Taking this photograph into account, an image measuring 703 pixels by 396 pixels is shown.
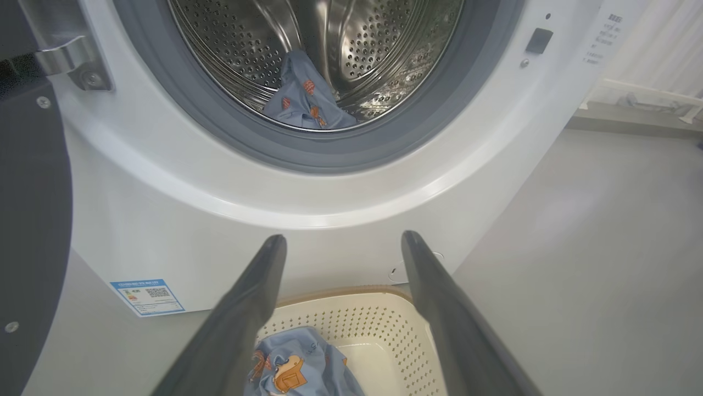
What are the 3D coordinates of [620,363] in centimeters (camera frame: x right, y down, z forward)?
(51.8, 32.3, 47.4)

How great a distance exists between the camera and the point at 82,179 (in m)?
0.22

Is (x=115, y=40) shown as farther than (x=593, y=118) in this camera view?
No

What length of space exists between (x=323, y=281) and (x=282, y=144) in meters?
0.28

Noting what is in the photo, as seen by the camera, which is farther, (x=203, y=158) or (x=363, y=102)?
(x=363, y=102)

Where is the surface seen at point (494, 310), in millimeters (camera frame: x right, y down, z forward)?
(285, 229, 520)

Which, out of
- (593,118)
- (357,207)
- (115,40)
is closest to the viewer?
(115,40)

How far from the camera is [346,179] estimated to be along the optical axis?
31.9 cm

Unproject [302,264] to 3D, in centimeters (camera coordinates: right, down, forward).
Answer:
(-6.9, 10.5, 39.8)

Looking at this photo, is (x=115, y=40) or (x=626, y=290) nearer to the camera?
(x=115, y=40)

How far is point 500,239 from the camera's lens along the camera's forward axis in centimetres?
65.2

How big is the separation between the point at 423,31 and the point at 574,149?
3.121 feet

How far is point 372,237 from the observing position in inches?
15.38

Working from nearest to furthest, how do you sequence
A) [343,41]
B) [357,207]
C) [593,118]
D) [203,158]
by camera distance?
[203,158] < [357,207] < [343,41] < [593,118]

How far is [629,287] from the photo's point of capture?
1.983ft

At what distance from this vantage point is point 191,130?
22.8cm

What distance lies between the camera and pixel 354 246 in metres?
0.40

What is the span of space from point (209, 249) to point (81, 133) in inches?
6.75

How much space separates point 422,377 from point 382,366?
0.09 metres

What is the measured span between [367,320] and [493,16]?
0.42m

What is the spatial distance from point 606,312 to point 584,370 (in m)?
0.17

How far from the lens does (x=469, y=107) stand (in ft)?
0.94

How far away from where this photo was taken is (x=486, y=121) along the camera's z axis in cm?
30.0
